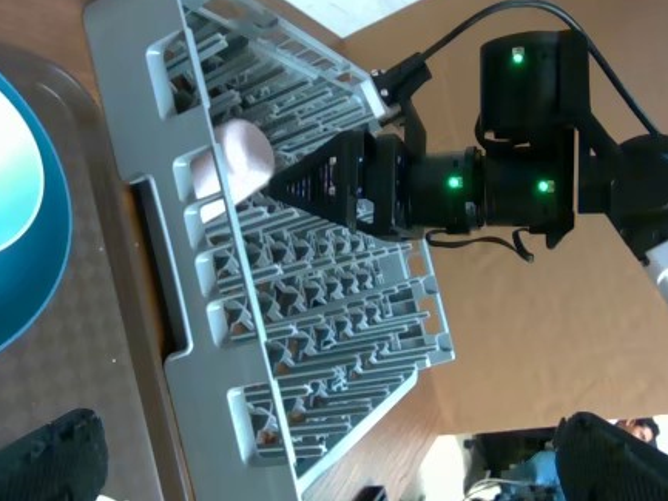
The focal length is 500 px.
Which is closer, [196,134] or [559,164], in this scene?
[559,164]

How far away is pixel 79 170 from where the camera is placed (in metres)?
0.388

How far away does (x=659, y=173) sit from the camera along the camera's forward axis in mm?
293

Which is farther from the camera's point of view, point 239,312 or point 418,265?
point 418,265

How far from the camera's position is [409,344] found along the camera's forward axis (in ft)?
2.644

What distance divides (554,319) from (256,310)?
0.667m

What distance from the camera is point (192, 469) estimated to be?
0.405 metres

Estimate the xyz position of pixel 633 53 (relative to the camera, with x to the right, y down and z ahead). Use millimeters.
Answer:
(478, -316, 805)

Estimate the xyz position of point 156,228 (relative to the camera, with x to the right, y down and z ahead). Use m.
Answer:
(-0.146, -0.018, 0.411)

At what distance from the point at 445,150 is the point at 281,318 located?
21.63 inches

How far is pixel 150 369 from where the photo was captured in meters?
0.394

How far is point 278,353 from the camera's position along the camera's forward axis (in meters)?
0.525

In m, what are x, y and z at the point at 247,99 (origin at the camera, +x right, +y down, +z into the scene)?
(-0.108, -0.188, 0.628)

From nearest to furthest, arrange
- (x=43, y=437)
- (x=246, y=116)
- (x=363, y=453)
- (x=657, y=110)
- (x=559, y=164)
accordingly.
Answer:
(x=43, y=437), (x=559, y=164), (x=246, y=116), (x=363, y=453), (x=657, y=110)

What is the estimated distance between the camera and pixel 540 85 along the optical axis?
321 mm

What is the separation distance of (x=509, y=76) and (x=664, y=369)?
2.314 ft

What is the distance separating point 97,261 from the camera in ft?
1.257

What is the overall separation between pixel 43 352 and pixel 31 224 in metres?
0.087

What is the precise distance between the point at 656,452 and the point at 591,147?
0.280m

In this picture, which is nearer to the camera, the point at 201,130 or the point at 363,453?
the point at 201,130

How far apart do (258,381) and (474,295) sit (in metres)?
0.634

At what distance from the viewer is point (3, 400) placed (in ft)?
0.981

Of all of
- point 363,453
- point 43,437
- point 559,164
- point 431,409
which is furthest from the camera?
point 431,409
